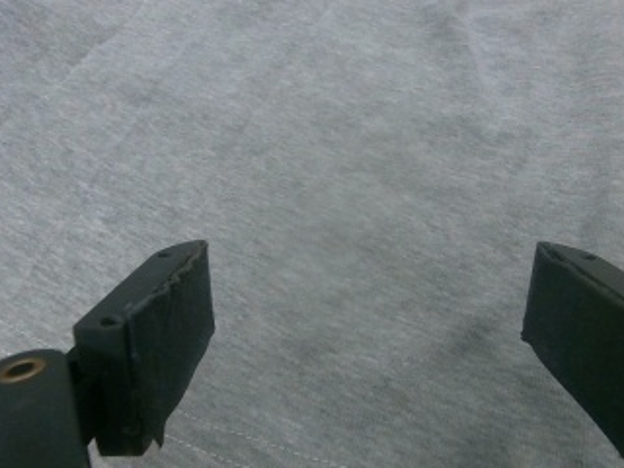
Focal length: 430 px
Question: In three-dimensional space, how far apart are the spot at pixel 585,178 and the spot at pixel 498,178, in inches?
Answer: 1.2

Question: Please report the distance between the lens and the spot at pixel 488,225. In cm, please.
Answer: 13.9

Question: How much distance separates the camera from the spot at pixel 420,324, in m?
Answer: 0.125

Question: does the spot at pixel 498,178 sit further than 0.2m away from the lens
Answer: no

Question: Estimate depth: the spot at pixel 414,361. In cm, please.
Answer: 12.1

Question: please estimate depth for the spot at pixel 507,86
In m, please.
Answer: 0.167

